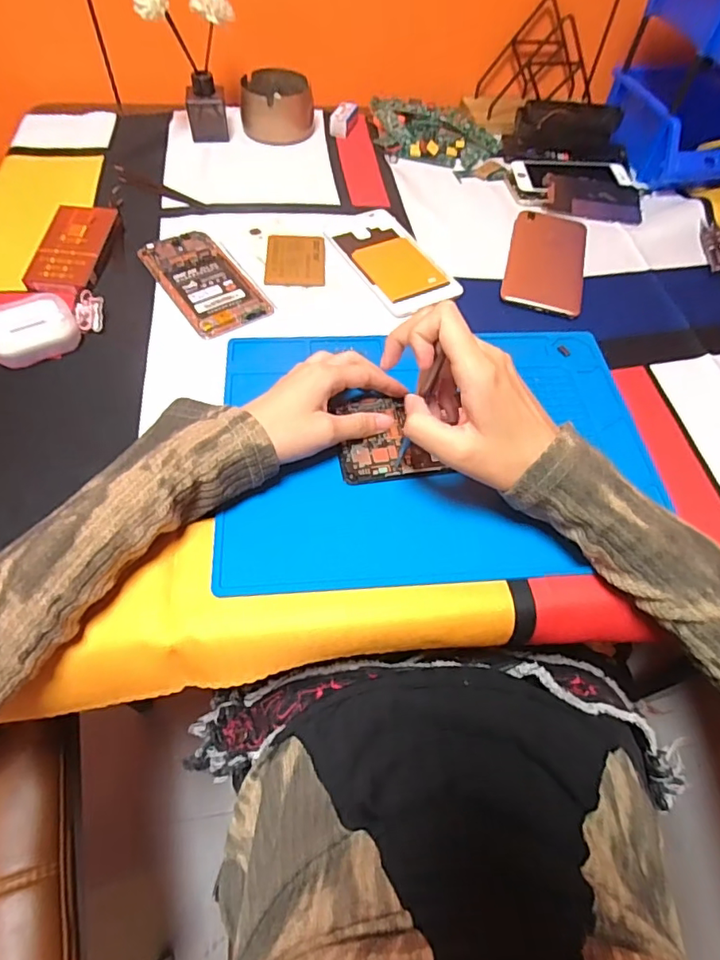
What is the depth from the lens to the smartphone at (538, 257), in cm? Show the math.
Edges: (558, 215), (538, 310)
Actual span across the line of sight ≈ 9.7 cm
Span in pixels = √((558 − 538)² + (310 − 215)²) = 97 px
Focal length ≈ 530 px
Depth = focal length × actual span / span in pixels = 530 × 9.7 / 97 = 53.0 cm
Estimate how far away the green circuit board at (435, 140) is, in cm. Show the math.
Edges: (371, 120), (501, 149)
Actual span across the line of sight ≈ 16.1 cm
Span in pixels = √((501 − 371)² + (149 − 120)²) = 133 px
Depth = focal length × actual span / span in pixels = 530 × 16.1 / 133 = 64.2 cm
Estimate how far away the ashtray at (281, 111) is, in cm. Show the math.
Edges: (277, 68), (277, 145)
Actual span across the line of sight ≈ 9.3 cm
Span in pixels = 145 − 68 = 77 px
Depth = focal length × actual span / span in pixels = 530 × 9.3 / 77 = 64.0 cm
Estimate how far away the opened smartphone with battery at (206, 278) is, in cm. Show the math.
Edges: (168, 238), (241, 327)
Actual span across the line of sight ≈ 10.5 cm
Span in pixels = √((241 − 168)² + (327 − 238)²) = 115 px
Depth = focal length × actual span / span in pixels = 530 × 10.5 / 115 = 48.4 cm
